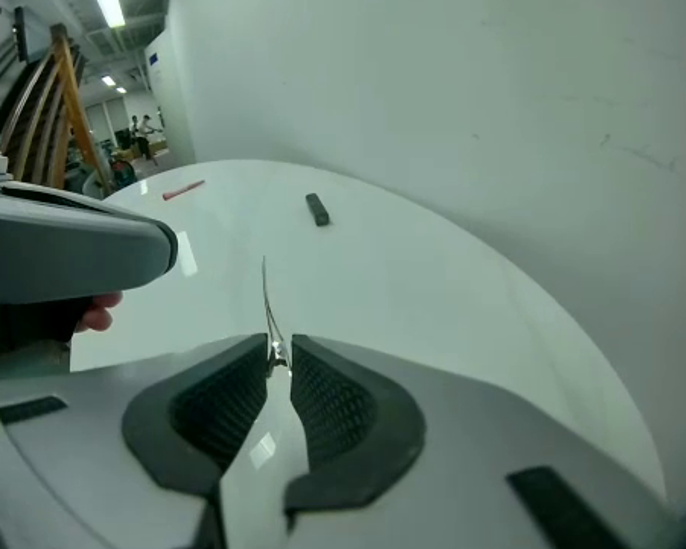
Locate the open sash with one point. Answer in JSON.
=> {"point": null}
From the camera's point of view, is point (485,242) or the thin metal stick farther away? Answer in JSON.
=> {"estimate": "point (485,242)"}
